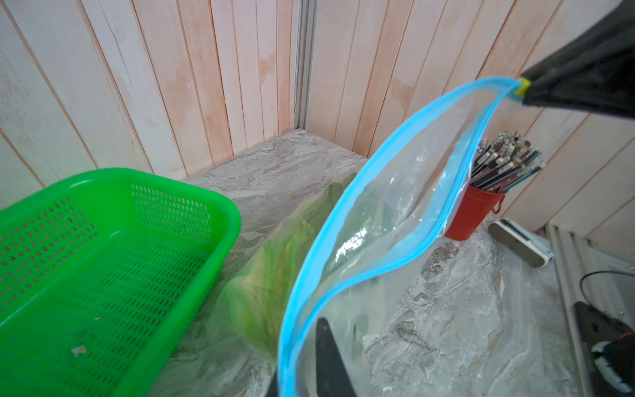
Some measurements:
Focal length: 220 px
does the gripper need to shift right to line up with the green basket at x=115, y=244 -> no
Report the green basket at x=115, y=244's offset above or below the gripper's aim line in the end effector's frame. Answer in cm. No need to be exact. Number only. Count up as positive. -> -12
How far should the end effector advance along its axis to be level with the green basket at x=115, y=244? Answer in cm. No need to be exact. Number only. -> 22
